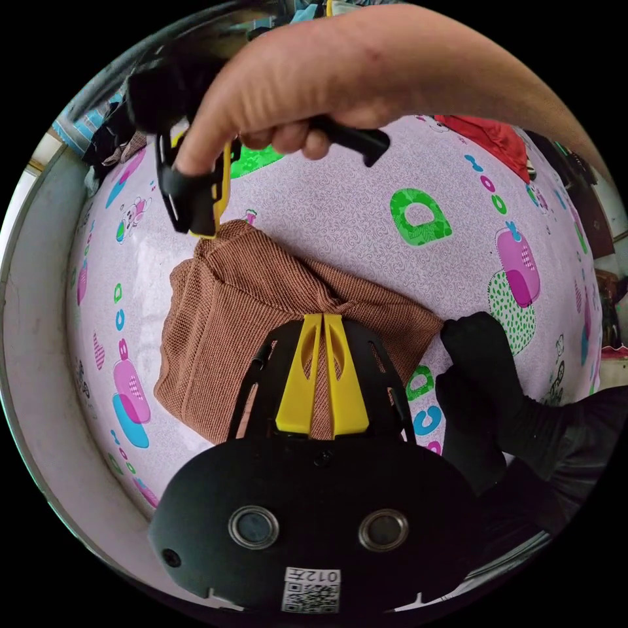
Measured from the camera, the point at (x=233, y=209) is 21 cm away.
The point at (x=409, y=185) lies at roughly 19 cm from the camera.
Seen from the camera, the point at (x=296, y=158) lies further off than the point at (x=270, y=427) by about 15 cm.
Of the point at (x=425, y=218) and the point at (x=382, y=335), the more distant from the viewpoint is the point at (x=425, y=218).
